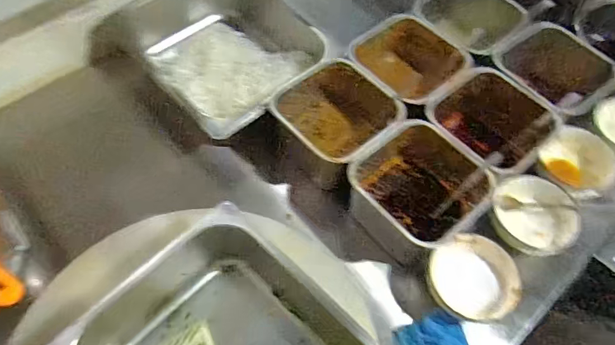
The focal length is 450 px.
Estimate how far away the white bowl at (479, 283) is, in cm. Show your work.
Opposite edges: (426, 277), (521, 278)
Real size ≈ 12.7 cm
Size in the image = √((521 − 426)² + (278 − 277)²) = 95 px
Distance = focal length × real size / size in the image = 450 × 12.7 / 95 = 60.2 cm
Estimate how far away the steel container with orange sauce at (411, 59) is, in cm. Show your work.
Opposite edges: (349, 46), (472, 64)
Real size ≈ 20.8 cm
Size in the image = √((472 − 349)² + (64 − 46)²) = 124 px
Distance = focal length × real size / size in the image = 450 × 20.8 / 124 = 75.5 cm
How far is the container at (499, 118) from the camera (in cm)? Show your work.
Opposite edges: (437, 92), (535, 162)
Real size ≈ 18.6 cm
Size in the image = √((535 − 437)² + (162 − 92)²) = 120 px
Distance = focal length × real size / size in the image = 450 × 18.6 / 120 = 69.8 cm
